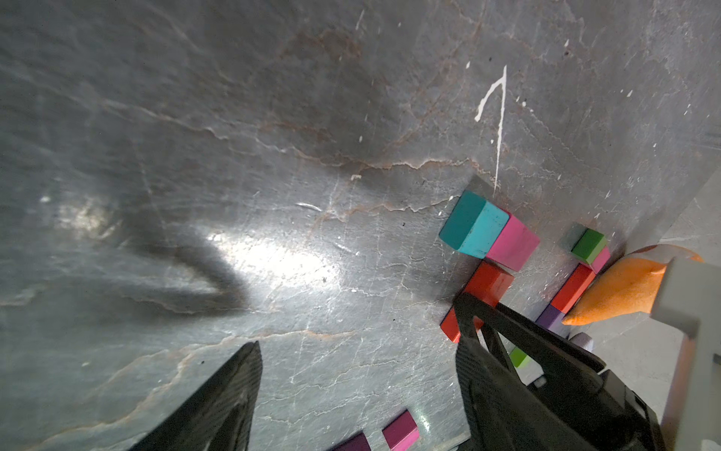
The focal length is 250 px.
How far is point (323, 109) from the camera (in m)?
0.084
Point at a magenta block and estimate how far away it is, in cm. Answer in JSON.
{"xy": [514, 246], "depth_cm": 16.5}
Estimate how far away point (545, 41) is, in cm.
12.0
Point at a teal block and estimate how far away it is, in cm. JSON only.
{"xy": [477, 221], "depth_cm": 13.2}
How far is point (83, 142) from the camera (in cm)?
6.0
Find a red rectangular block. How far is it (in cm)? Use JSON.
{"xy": [579, 280], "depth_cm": 30.9}
